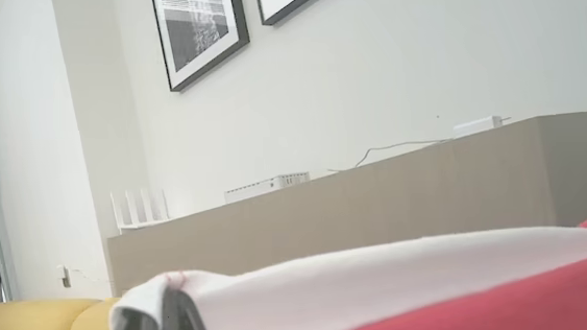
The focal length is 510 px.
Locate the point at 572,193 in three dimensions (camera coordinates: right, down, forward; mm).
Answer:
(406, 50, 884)

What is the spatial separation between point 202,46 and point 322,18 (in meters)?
0.472

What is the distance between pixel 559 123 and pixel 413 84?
42.8 centimetres

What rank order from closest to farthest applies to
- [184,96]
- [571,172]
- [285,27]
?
[571,172] → [285,27] → [184,96]

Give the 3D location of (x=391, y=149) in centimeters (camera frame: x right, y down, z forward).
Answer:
(22.1, -2.9, 133.1)

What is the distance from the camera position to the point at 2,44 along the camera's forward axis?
2560 mm

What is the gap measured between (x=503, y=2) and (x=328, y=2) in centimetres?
42.9

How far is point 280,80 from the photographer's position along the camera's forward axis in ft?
5.143

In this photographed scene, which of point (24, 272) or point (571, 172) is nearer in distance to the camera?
point (571, 172)

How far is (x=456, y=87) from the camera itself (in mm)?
1219

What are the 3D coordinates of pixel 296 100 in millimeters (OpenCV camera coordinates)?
(0, -175, 1532)

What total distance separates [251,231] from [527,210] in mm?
618

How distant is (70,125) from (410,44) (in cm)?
134.9

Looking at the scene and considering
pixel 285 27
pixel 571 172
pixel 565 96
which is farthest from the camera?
pixel 285 27

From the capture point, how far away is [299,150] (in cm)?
153.5

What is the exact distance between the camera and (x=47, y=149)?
7.315 ft

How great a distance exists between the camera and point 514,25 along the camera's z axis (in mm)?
1140

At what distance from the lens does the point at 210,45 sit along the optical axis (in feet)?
5.675

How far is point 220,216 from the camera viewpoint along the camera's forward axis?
1.368m

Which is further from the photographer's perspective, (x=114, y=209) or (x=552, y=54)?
(x=114, y=209)

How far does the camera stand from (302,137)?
1.521m

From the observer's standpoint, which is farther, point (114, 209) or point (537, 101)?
point (114, 209)

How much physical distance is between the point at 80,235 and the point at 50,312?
0.425 m
